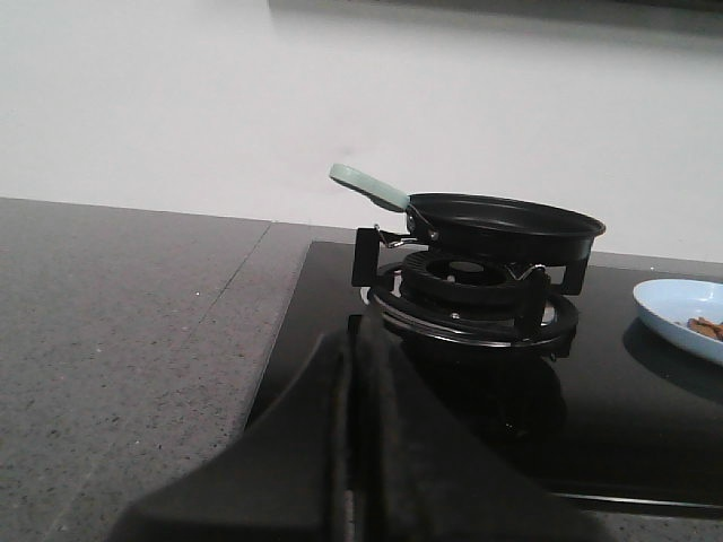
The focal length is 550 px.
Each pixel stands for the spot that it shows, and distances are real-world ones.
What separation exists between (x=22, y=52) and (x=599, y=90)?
718 mm

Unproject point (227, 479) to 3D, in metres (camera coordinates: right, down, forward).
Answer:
(-0.015, 0.026, 0.063)

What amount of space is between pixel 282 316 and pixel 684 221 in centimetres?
59.6

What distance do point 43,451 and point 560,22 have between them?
682 mm

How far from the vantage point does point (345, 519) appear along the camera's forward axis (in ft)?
0.24

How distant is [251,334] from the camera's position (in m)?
0.40

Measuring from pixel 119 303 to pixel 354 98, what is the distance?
1.308 feet

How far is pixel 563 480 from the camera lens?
0.27 meters

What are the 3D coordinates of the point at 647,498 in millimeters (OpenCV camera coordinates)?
(134, 118, 261)

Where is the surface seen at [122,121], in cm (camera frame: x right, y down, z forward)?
(-30.5, -15.9, 71.0)

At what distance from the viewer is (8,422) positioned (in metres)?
0.28

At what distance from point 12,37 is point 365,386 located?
2.511 feet

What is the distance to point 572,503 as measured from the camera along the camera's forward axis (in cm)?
25.5

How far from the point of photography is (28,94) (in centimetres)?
69.9

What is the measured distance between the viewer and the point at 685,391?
370 mm

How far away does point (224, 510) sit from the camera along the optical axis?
55 millimetres

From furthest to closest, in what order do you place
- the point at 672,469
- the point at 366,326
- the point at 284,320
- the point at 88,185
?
the point at 88,185 > the point at 284,320 > the point at 672,469 > the point at 366,326

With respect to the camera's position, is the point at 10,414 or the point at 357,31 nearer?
the point at 10,414

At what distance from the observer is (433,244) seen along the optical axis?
0.42m

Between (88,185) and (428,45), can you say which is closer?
(428,45)

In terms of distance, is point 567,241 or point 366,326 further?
point 567,241

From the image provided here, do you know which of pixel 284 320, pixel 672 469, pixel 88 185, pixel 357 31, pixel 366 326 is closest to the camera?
pixel 366 326

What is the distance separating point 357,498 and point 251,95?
0.67m
